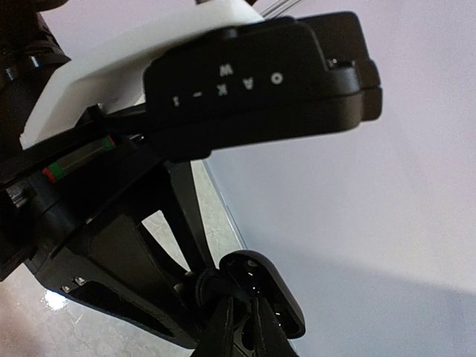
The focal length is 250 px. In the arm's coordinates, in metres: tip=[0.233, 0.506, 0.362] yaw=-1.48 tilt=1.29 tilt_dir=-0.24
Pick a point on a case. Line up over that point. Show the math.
Case: pixel (274, 294)
Going straight down, the gripper lands at: (62, 320)
Error right in the image ≈ 0.016 m
Error up in the image ≈ 0.008 m
Image right, in the arm's axes = (cos(yaw), sin(yaw)) = (cos(-1.48), sin(-1.48)) = (0.091, -0.996)
Image up, in the arm's axes = (-sin(yaw), cos(yaw)) = (0.996, 0.091)
Move = error right * image right + error up * image up = 0.016 * (0.091, -0.996) + 0.008 * (0.996, 0.091) = (0.009, -0.015) m
Goal = tip + move = (0.233, 0.506) + (0.009, -0.015) = (0.242, 0.491) m
Length of the move = sqrt(0.009^2 + (-0.015)^2) = 0.017 m
Already lined up (within 0.02 m)? 0.017 < 0.02, so yes
